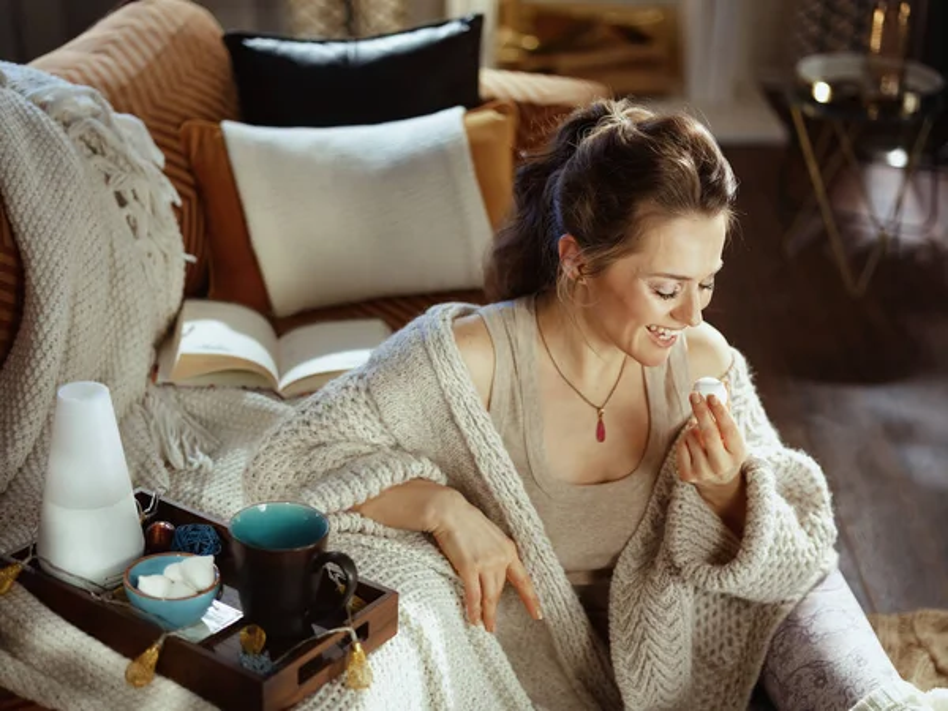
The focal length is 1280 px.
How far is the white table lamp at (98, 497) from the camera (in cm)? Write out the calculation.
Edge pixels: (89, 380), (88, 587)
True size ≈ 21.3 cm
Size in pixels = √((89 − 88)² + (587 − 380)²) = 207 px
Depth = focal length × true size ÷ size in pixels = 1280 × 21.3 ÷ 207 = 131.7 cm
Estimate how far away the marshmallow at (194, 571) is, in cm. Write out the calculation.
Edge pixels: (178, 565), (215, 565)
True size ≈ 3.7 cm
Size in pixels = 215 − 178 = 37 px
Depth = focal length × true size ÷ size in pixels = 1280 × 3.7 ÷ 37 = 128.0 cm
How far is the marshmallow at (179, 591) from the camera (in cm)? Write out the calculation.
Edge pixels: (167, 591), (197, 592)
True size ≈ 3.0 cm
Size in pixels = √((197 − 167)² + (592 − 591)²) = 30 px
Depth = focal length × true size ÷ size in pixels = 1280 × 3.0 ÷ 30 = 128.0 cm
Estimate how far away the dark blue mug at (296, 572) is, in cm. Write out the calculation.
Edge pixels: (291, 502), (291, 640)
True size ≈ 13.4 cm
Size in pixels = 640 − 502 = 138 px
Depth = focal length × true size ÷ size in pixels = 1280 × 13.4 ÷ 138 = 124.3 cm
